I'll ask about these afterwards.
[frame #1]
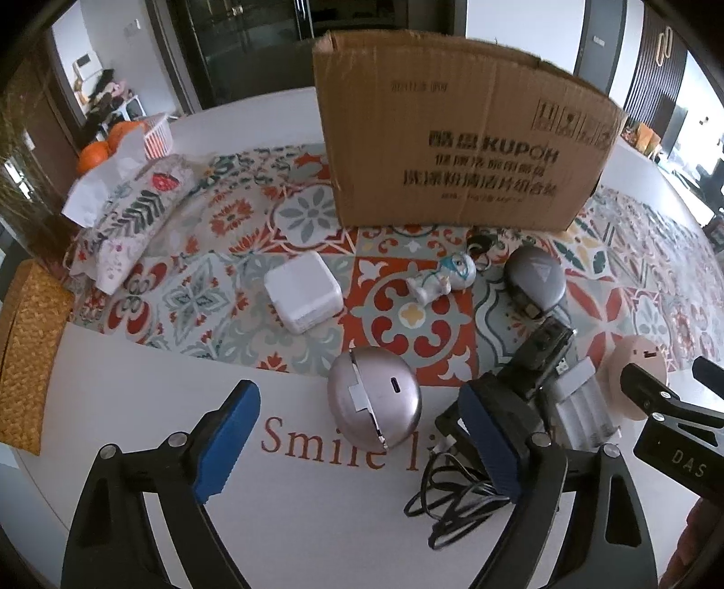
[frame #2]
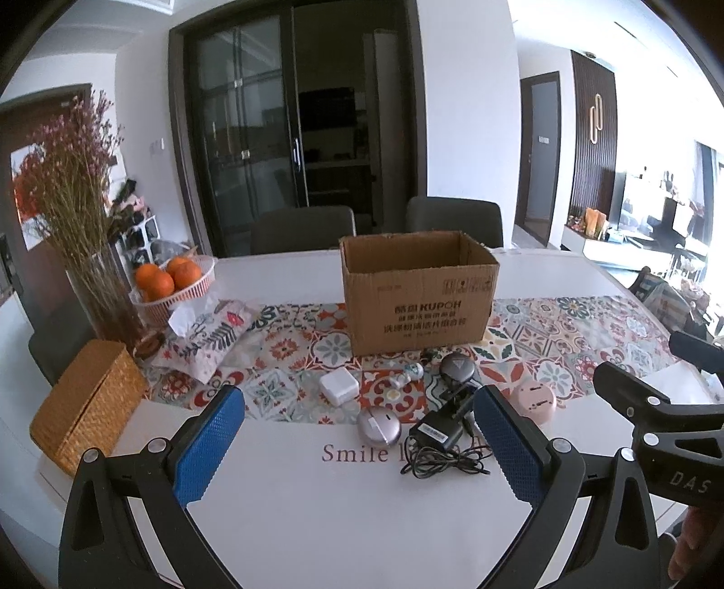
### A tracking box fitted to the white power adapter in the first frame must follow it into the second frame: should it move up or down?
down

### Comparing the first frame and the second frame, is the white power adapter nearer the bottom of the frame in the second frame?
yes

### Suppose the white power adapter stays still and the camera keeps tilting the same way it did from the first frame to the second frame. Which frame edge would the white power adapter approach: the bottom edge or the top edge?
the bottom edge

